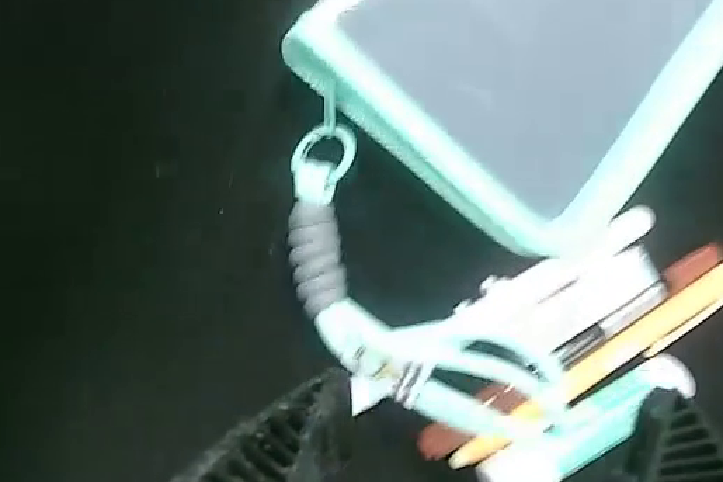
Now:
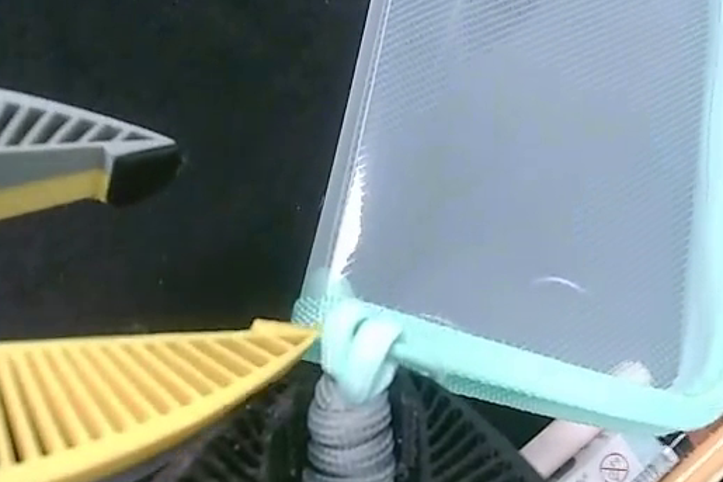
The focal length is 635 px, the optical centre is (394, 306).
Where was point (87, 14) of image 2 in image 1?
out of view
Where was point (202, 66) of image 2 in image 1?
out of view
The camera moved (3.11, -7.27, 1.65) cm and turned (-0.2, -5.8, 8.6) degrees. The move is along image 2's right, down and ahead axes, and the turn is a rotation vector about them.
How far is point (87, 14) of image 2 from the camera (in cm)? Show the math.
Same point in image 1: out of view, so can't triangulate
Estimated depth ≈ 20.7 cm
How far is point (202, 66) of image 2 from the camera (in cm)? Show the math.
Same point in image 1: out of view, so can't triangulate
Estimated depth ≈ 21.0 cm
